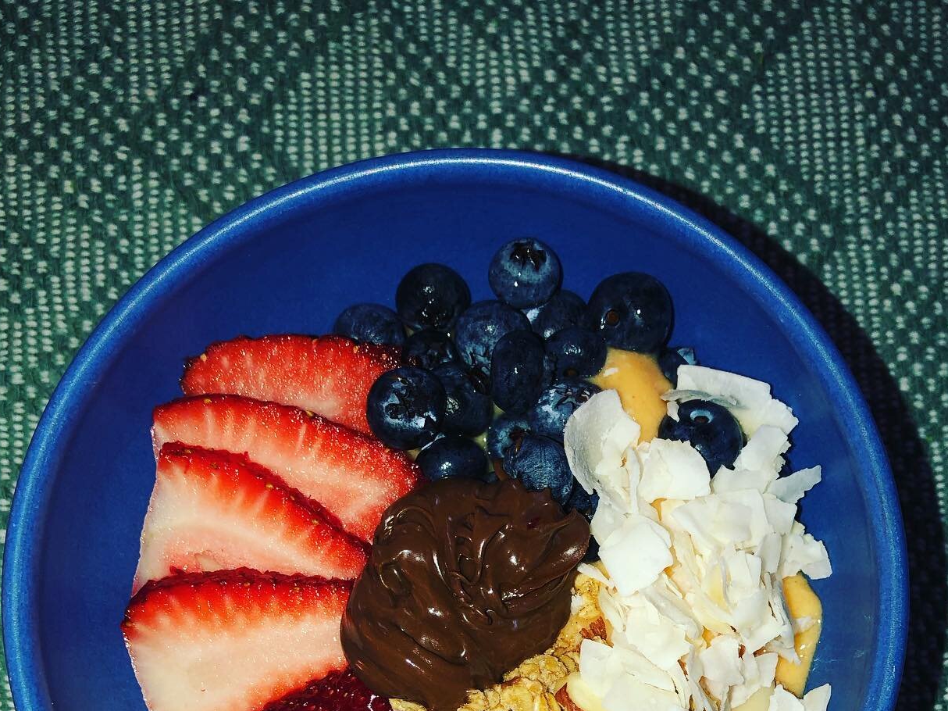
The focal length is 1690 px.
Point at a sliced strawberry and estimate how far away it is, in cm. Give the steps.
Pixel: (297, 454)
Endpoints: (159, 406), (407, 492)
Apparent size = sqrt((407 - 159)^2 + (492 - 406)^2) = 262 px
Real size: about 4.7 cm
Distance from the camera = focal length * real size / apparent size = 1690 * 4.7 / 262 = 30.3 cm
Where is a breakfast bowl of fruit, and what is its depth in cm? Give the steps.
Pixel: (455, 596)
Endpoints: (10, 651), (900, 536)
Apparent size = sqrt((900 - 10)^2 + (651 - 536)^2) = 897 px
Real size: about 15.7 cm
Distance from the camera = focal length * real size / apparent size = 1690 * 15.7 / 897 = 29.6 cm
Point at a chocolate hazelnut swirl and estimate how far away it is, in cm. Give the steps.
Pixel: (460, 590)
Endpoints: (361, 677), (557, 504)
Apparent size = sqrt((557 - 361)^2 + (677 - 504)^2) = 261 px
Real size: about 4.5 cm
Distance from the camera = focal length * real size / apparent size = 1690 * 4.5 / 261 = 29.1 cm
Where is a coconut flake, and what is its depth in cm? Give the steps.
Pixel: (733, 398)
Endpoints: (677, 377), (796, 419)
Apparent size = sqrt((796 - 677)^2 + (419 - 377)^2) = 126 px
Real size: about 2.3 cm
Distance from the camera = focal length * real size / apparent size = 1690 * 2.3 / 126 = 30.8 cm
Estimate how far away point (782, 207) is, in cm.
34.6
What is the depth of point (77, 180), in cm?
34.6
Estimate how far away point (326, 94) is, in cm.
34.8
